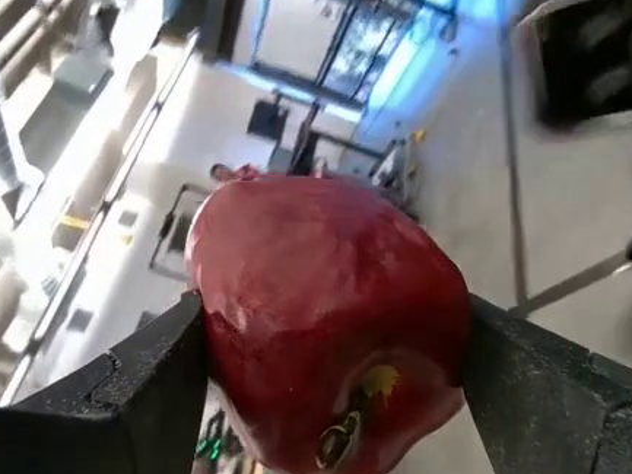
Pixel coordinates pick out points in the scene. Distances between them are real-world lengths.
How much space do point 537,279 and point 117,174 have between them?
3276 millimetres

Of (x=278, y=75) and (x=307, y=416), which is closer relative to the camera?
(x=307, y=416)

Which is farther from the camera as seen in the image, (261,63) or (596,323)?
(261,63)

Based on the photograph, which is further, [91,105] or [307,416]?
[91,105]

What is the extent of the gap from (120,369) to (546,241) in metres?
2.273

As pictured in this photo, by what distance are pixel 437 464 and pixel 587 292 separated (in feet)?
4.005

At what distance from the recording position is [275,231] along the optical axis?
0.097m

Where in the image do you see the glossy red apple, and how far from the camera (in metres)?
(330, 339), 0.083 metres

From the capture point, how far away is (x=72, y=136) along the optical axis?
3.406 m

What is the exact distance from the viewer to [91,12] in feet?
11.591

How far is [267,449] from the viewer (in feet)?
0.289

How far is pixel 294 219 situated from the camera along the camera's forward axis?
9.8cm

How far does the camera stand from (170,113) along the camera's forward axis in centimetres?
411.5

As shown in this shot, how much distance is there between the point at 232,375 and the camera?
88mm

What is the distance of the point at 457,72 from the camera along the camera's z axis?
3.547m

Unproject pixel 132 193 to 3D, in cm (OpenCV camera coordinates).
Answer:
(-156.7, -37.2, 392.6)

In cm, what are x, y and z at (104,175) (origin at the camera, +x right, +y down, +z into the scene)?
(-176.7, -51.1, 383.2)

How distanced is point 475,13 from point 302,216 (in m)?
3.978
